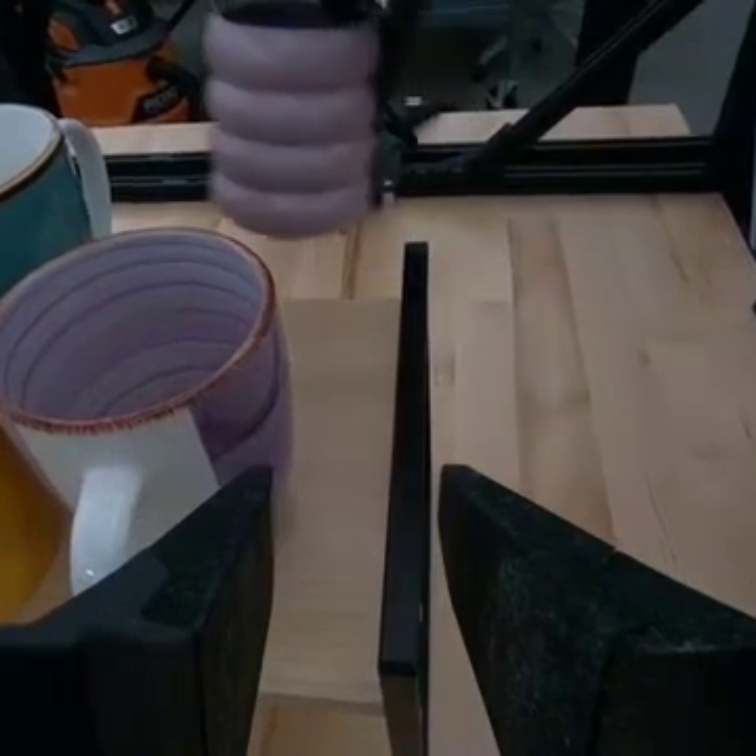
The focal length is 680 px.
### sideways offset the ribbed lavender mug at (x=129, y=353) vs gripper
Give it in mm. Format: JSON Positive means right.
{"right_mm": -71}

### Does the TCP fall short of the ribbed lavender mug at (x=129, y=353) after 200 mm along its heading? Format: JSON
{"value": false}

